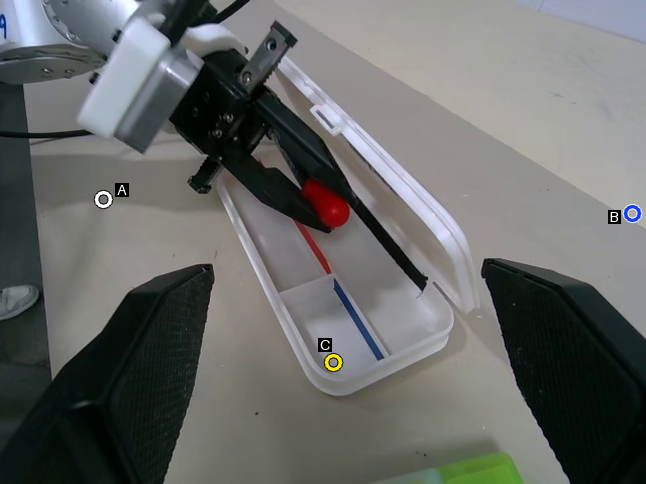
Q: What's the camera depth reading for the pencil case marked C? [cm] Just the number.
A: 20.4
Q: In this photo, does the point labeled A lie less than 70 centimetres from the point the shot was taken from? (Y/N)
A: Y.
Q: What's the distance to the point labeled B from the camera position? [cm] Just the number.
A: 28.9
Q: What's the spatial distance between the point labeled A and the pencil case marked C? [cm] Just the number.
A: 20.9
